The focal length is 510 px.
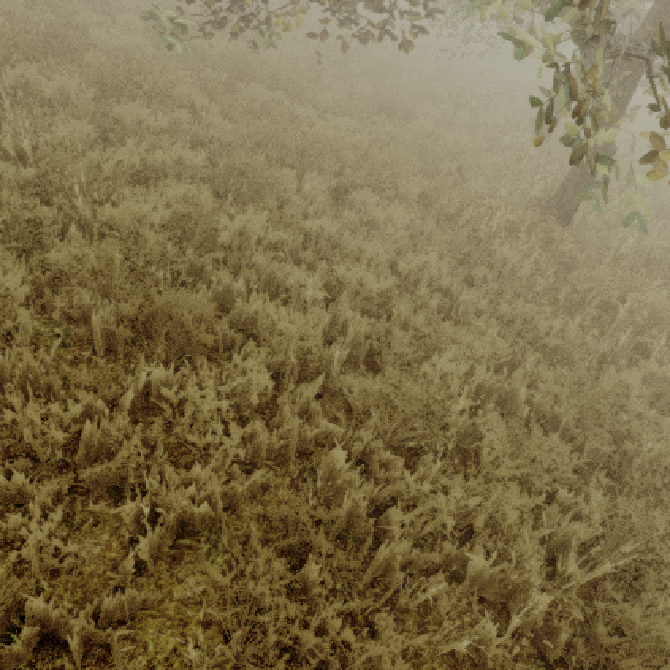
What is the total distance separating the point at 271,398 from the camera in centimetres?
404

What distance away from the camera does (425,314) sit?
460 cm

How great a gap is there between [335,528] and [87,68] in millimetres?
7423

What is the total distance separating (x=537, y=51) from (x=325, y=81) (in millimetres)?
8189

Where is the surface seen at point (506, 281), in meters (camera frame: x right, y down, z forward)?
(2.12, -0.67, 6.21)

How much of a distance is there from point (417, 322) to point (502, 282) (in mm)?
2137

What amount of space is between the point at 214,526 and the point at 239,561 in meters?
0.39

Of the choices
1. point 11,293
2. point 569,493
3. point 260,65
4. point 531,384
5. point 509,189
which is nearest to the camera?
point 11,293

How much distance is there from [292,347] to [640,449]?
298cm

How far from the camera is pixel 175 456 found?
3.42 metres

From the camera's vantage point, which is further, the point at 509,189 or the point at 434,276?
the point at 509,189

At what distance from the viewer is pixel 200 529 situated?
309cm

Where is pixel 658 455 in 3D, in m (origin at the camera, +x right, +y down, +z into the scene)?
(2.80, 1.03, 4.35)

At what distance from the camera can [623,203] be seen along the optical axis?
29.5 feet

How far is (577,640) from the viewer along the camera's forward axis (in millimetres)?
2897

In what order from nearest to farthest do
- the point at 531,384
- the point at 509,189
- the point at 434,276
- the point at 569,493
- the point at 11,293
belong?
the point at 11,293 < the point at 569,493 < the point at 531,384 < the point at 434,276 < the point at 509,189

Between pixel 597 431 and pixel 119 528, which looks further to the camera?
pixel 597 431

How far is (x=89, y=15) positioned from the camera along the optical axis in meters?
8.74

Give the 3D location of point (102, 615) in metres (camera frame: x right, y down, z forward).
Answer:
(-1.13, 1.35, 2.51)

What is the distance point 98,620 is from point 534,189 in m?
8.18

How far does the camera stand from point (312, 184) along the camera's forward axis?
658 centimetres

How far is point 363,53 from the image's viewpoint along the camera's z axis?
504 inches

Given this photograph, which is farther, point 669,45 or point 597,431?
point 597,431
